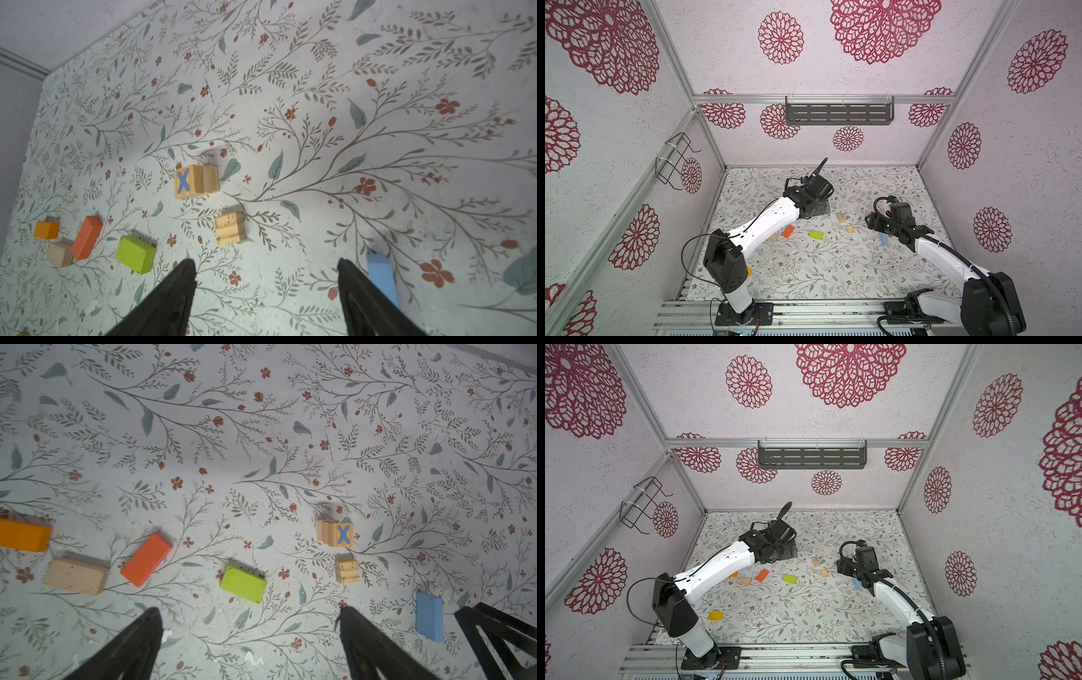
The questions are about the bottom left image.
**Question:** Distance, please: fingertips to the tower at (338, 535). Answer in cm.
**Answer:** about 19.7 centimeters

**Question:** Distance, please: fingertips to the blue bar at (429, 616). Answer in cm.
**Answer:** about 35.2 centimeters

